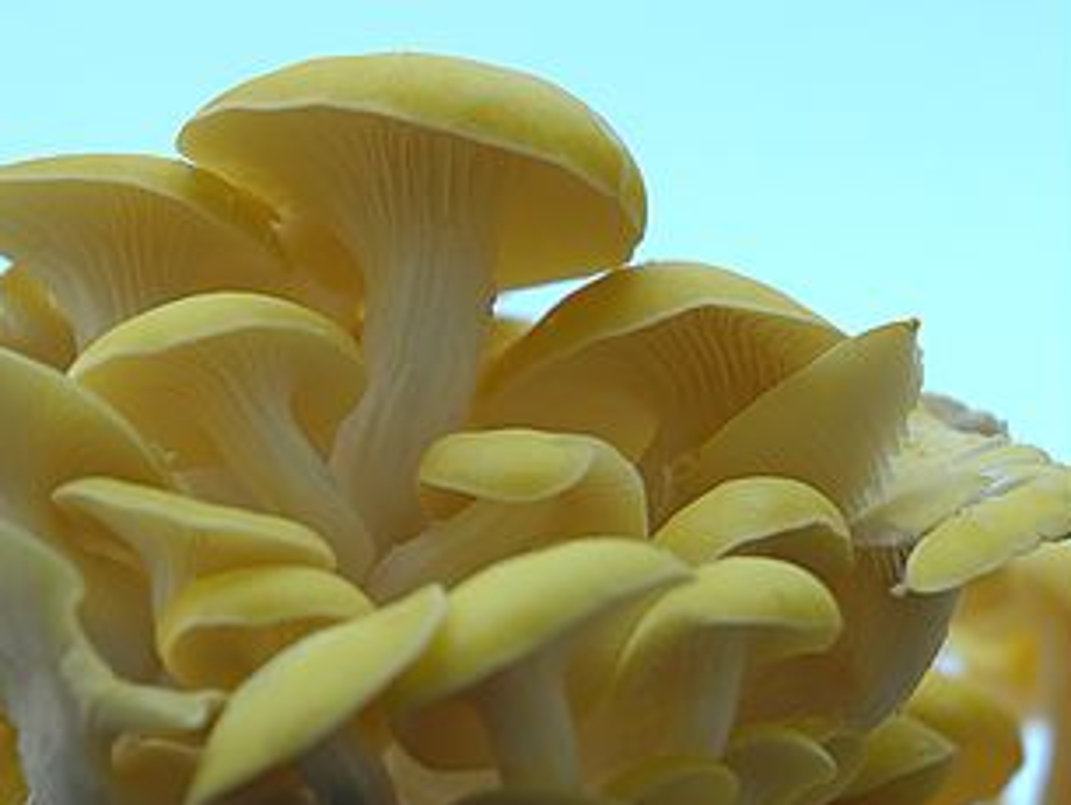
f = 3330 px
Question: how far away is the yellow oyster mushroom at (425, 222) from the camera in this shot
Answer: 36 cm.

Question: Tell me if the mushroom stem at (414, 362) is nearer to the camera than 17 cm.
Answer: No.

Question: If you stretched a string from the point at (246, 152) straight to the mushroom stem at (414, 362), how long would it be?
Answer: 3 cm.

